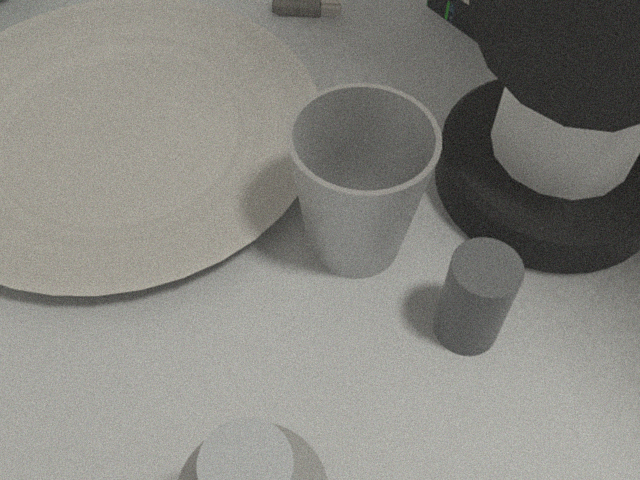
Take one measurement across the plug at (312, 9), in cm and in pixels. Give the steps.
True size ≈ 5.1 cm
Opposite edges: (272, 9), (340, 9)
Size in the image = 340 - 272 = 68 px
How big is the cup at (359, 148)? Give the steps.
True size ≈ 10.1 cm
Opposite edges: (313, 256), (387, 86)
Size in the image = sqrt((387 - 313)^2 + (256 - 86)^2) = 185 px
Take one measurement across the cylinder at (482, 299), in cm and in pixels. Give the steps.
True size ≈ 3.3 cm
Opposite edges: (444, 282), (508, 311)
Size in the image = sqrt((508 - 444)^2 + (311 - 282)^2) = 70 px
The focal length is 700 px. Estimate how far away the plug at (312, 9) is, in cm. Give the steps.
Depth = focal length * true size / size in the image = 700 * 5.1 / 68 = 52.5 cm
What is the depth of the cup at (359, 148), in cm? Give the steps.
Depth = focal length * true size / size in the image = 700 * 10.1 / 185 = 38.2 cm
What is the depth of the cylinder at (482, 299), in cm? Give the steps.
Depth = focal length * true size / size in the image = 700 * 3.3 / 70 = 33.0 cm
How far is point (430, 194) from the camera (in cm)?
43.0
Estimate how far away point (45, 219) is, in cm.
40.7
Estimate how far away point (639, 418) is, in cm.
34.7
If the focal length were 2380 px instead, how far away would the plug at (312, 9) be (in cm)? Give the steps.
Depth = focal length * true size / size in the image = 2380 * 5.1 / 68 = 178.5 cm
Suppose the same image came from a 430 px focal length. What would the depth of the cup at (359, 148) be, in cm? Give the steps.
Depth = focal length * true size / size in the image = 430 * 10.1 / 185 = 23.5 cm
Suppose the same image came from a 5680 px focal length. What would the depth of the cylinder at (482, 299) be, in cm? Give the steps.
Depth = focal length * true size / size in the image = 5680 * 3.3 / 70 = 267.8 cm
